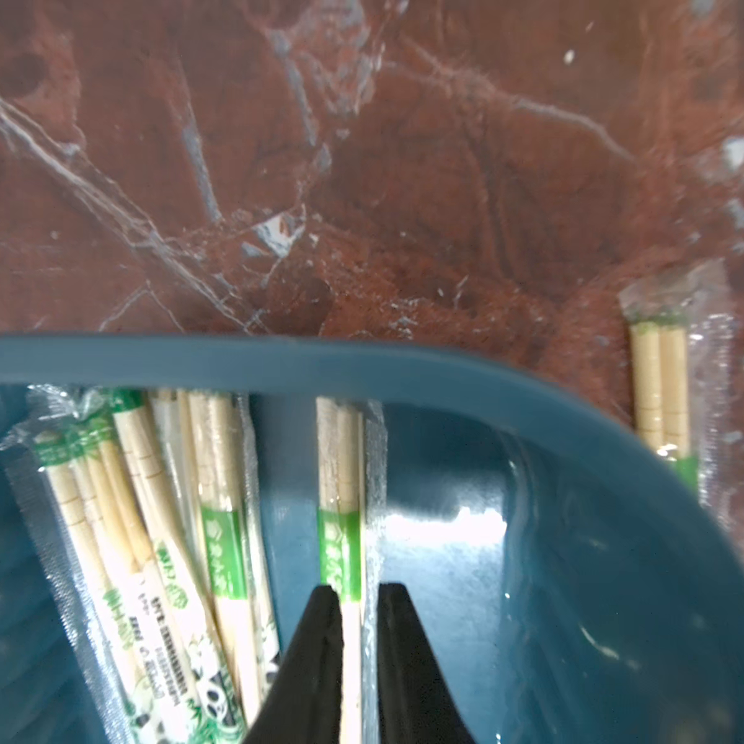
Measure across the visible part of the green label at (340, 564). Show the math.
Actual size ≈ 2.5 cm
Edge pixels: (339, 513), (341, 601)
Size in the image = √((341 − 339)² + (601 − 513)²) = 88 px
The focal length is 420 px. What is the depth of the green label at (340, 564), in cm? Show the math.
Depth = focal length × actual size ÷ size in the image = 420 × 2.5 ÷ 88 = 11.9 cm
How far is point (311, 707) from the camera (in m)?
0.063
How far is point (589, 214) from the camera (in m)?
0.099
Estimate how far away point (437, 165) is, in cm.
10.1
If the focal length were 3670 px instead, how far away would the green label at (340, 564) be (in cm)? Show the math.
Depth = focal length × actual size ÷ size in the image = 3670 × 2.5 ÷ 88 = 104.3 cm
